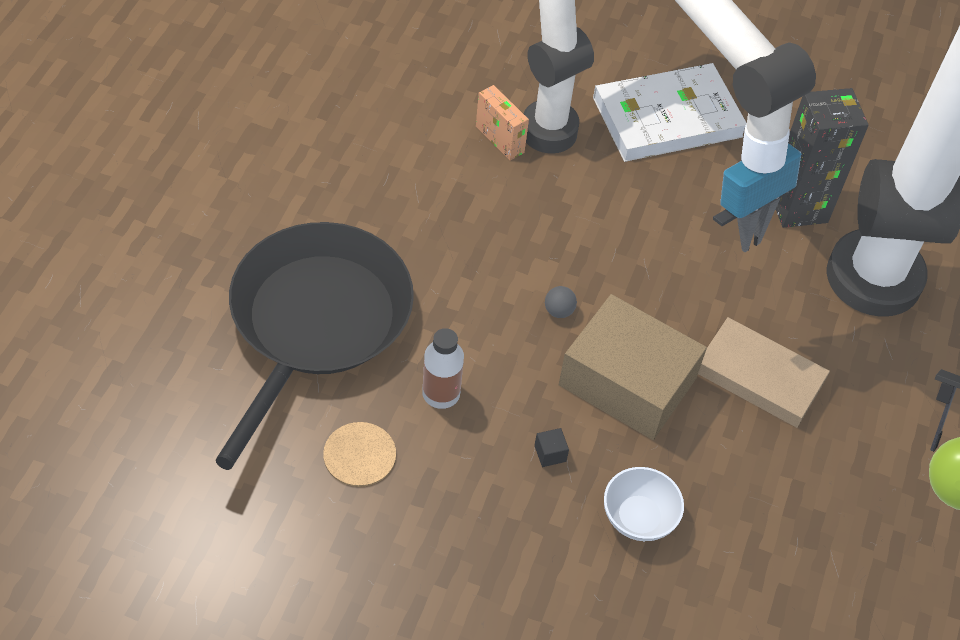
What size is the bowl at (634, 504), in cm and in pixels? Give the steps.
Real span ≈ 9.6 cm
Endpoints: (604, 504), (683, 504)
Span in pixels = 683 − 604 = 79 px
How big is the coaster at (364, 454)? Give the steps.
Real span ≈ 8.9 cm
Endpoints: (323, 454), (395, 454)
Span in pixels = 395 − 323 = 72 px
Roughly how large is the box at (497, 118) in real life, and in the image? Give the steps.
Real span ≈ 9.4 cm
Endpoints: (478, 99), (524, 145)
Span in pixels = √((524 − 478)² + (145 − 99)²) = 65 px
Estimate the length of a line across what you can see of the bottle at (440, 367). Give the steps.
Real span ≈ 4.7 cm
Endpoints: (424, 367), (462, 369)
Span in pixels = √((462 − 424)² + (369 − 367)²) = 38 px
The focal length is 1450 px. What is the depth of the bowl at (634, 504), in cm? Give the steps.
Distance from the camera = focal length × real span / span in pixels = 1450 × 9.6 / 79 = 176.2 cm
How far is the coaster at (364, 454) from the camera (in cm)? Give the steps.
Distance from the camera = focal length × real span / span in pixels = 1450 × 8.9 / 72 = 179.2 cm
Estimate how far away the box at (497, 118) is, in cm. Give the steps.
Distance from the camera = focal length × real span / span in pixels = 1450 × 9.4 / 65 = 209.7 cm
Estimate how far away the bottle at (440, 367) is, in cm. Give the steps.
Distance from the camera = focal length × real span / span in pixels = 1450 × 4.7 / 38 = 179.3 cm
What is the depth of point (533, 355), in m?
1.910
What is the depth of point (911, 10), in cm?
234.5
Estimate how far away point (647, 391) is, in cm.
179.9
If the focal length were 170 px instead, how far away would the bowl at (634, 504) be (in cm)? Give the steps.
Distance from the camera = focal length × real span / span in pixels = 170 × 9.6 / 79 = 20.7 cm
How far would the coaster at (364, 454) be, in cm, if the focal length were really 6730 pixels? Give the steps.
Distance from the camera = focal length × real span / span in pixels = 6730 × 8.9 / 72 = 831.9 cm
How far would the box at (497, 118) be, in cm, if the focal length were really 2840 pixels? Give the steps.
Distance from the camera = focal length × real span / span in pixels = 2840 × 9.4 / 65 = 410.7 cm
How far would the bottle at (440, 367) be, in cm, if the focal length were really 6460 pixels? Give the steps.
Distance from the camera = focal length × real span / span in pixels = 6460 × 4.7 / 38 = 799.0 cm
